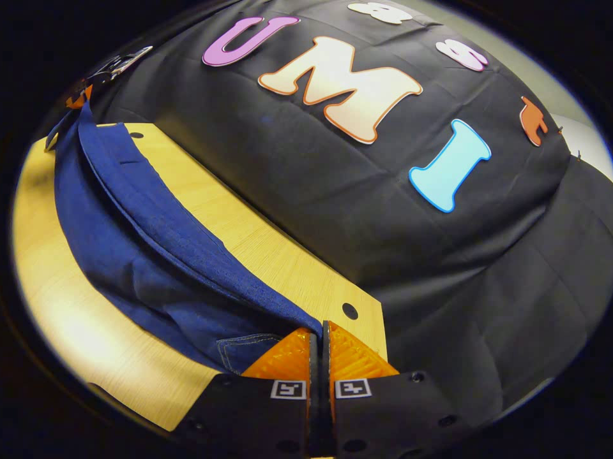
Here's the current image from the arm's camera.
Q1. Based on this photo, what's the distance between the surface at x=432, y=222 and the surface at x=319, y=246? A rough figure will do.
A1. Approximately 0.33 meters.

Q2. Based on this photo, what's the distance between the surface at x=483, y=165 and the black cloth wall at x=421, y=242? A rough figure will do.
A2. Approximately 0.34 meters.

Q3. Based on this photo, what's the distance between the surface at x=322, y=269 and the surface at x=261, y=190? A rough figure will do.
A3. Approximately 0.30 meters.

